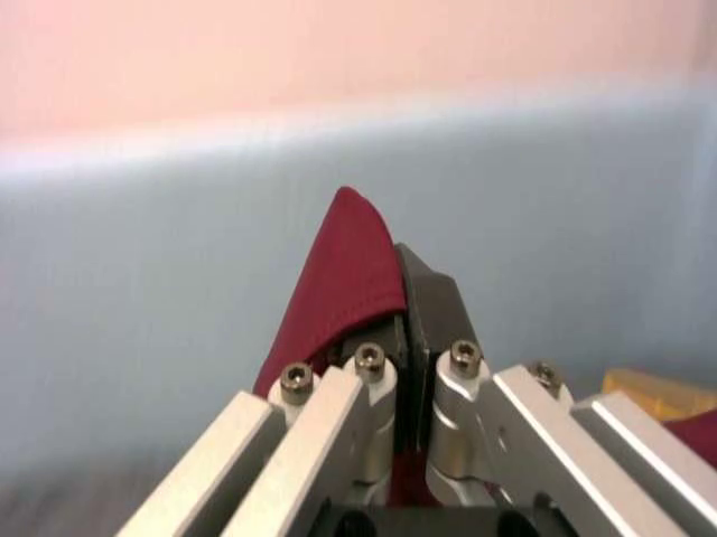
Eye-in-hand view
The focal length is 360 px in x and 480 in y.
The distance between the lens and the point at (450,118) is 57.8 cm.
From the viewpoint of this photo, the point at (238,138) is 54.7 cm away.
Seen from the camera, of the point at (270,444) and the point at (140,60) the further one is the point at (140,60).
